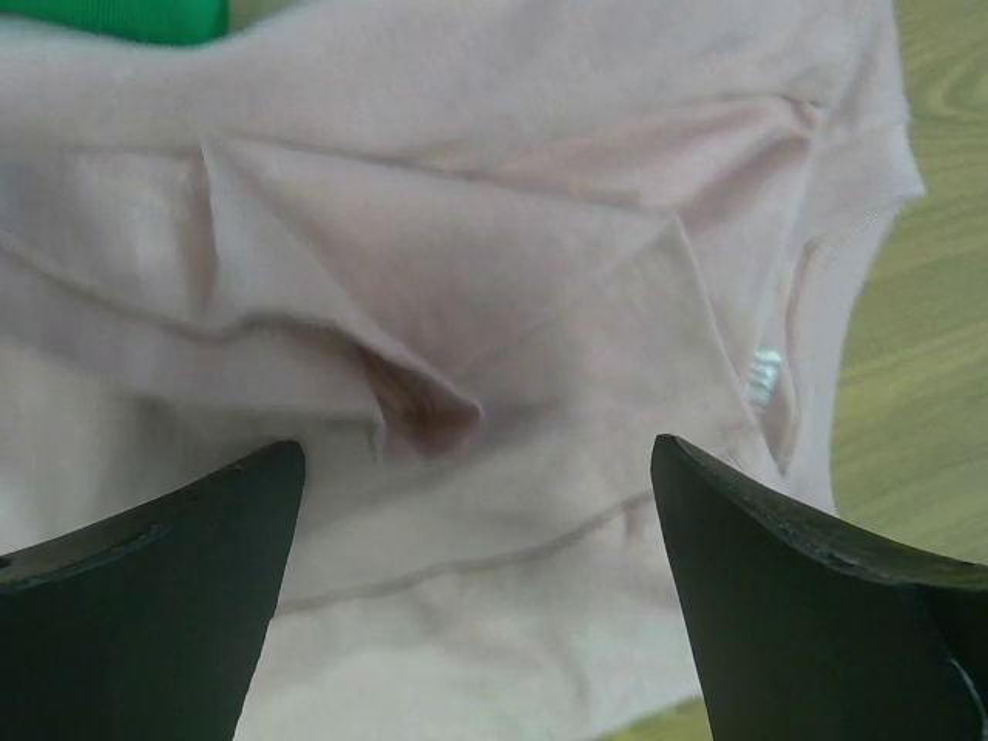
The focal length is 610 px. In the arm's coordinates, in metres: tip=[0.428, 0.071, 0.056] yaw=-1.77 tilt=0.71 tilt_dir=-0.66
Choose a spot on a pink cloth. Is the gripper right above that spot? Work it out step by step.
Pink cloth: pixel (485, 243)
Going straight down, the gripper lands at: (453, 430)
Error right in the picture ≈ 0.011 m
Error up in the picture ≈ 0.049 m
Picture right, in the arm's axes = (cos(yaw), sin(yaw)) = (cos(-1.77), sin(-1.77)) = (-0.198, -0.980)
Picture up, in the arm's axes = (-sin(yaw), cos(yaw)) = (0.980, -0.198)
Move = error right × picture right + error up × picture up = 0.011 × (-0.198, -0.980) + 0.049 × (0.980, -0.198) = (0.046, -0.020) m
New position = tip + move = (0.428, 0.071) + (0.046, -0.020) = (0.474, 0.051) m
Distance to move = √(0.046² + (-0.020)²) = 0.050 m
Lined up (within 0.02 m)? 0.050 ≥ 0.02, so no
